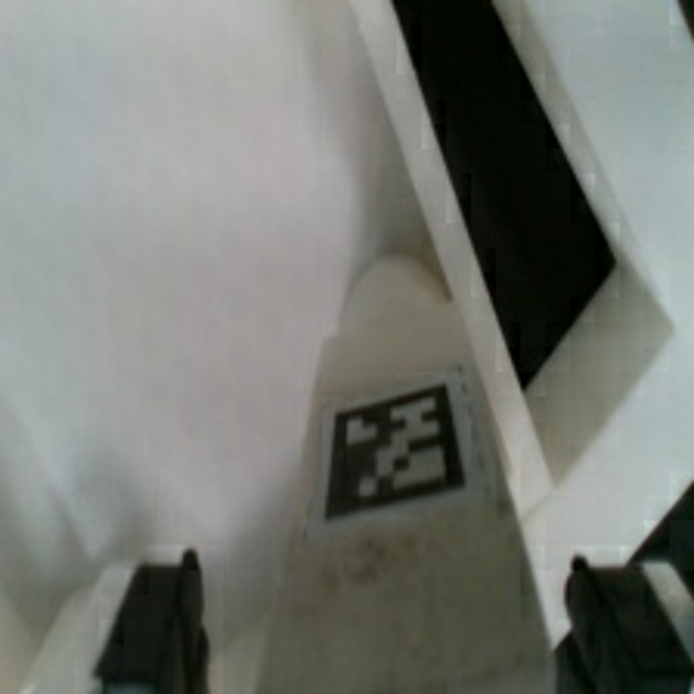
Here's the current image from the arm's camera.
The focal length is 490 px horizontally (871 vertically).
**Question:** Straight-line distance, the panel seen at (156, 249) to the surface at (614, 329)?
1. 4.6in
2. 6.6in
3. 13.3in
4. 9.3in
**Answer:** 1

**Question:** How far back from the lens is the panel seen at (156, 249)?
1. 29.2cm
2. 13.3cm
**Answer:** 2

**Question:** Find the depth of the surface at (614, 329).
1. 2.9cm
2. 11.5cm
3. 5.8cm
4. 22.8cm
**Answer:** 2

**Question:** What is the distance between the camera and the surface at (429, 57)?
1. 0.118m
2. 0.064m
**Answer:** 1

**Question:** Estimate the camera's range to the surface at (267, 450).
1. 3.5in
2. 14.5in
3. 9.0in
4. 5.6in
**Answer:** 4

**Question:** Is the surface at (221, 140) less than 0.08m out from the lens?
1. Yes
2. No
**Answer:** 2

